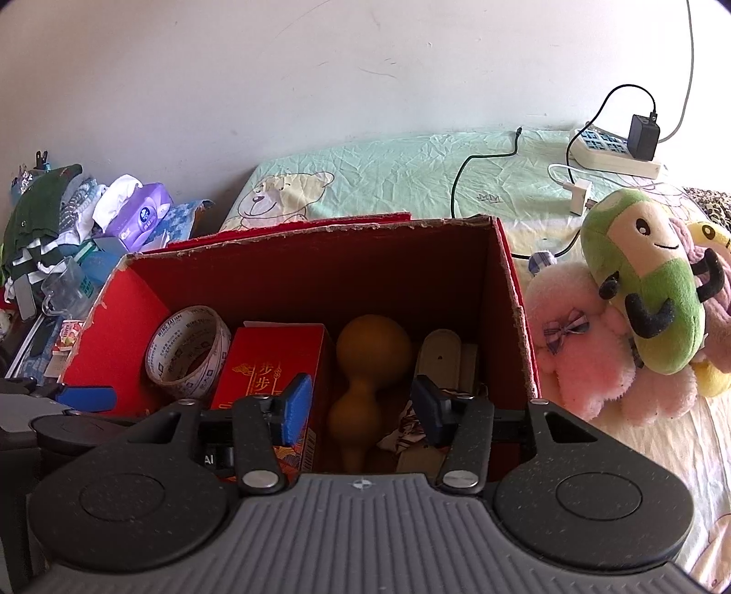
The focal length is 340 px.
Operator: Find the distance between the spot at pixel (520, 177) and the yellow gourd at pixel (366, 379). Answer in cm. Reply in plain English.
Robot: Close to 37.1cm.
Operator: From this vantage point, how far off is the spot at pixel (500, 201), in cm? Reply in plain English.
Robot: 40.1cm or so.
